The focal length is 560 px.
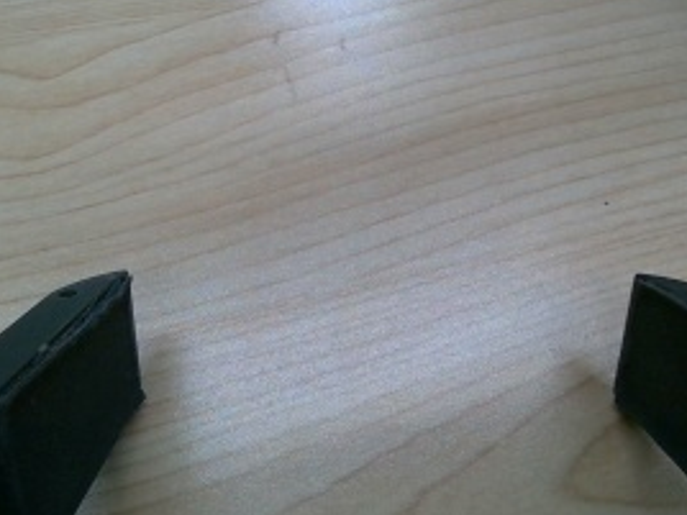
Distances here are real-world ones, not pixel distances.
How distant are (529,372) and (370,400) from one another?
0.030 m

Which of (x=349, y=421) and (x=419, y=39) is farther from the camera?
(x=419, y=39)

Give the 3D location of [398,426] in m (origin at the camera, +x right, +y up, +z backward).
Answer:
(0.010, -0.029, -0.096)

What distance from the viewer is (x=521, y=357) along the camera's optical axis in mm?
103

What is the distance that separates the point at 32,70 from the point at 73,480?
10.8cm

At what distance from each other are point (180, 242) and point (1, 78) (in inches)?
2.67

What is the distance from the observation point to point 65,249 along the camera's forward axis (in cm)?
11.1

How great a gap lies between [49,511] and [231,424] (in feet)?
0.116

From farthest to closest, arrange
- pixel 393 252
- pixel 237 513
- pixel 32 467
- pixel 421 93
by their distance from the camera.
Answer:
pixel 421 93
pixel 393 252
pixel 237 513
pixel 32 467

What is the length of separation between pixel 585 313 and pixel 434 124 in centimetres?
5.4

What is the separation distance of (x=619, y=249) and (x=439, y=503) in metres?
0.063

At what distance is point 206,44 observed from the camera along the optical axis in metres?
0.140

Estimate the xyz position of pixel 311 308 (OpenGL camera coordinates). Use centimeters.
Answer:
(-0.6, -1.0, -10.6)

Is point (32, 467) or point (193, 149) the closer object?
point (32, 467)

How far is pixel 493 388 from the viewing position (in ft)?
0.329

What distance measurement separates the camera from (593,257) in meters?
0.114

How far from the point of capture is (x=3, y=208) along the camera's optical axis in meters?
0.115

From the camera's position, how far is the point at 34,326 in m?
0.070

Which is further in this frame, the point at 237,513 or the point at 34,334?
the point at 237,513

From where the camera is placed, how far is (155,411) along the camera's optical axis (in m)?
0.096

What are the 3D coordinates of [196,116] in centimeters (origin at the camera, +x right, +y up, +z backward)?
(-3.4, 3.3, -12.9)

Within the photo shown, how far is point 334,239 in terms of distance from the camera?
11.4cm

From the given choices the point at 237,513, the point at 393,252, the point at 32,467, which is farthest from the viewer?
the point at 393,252
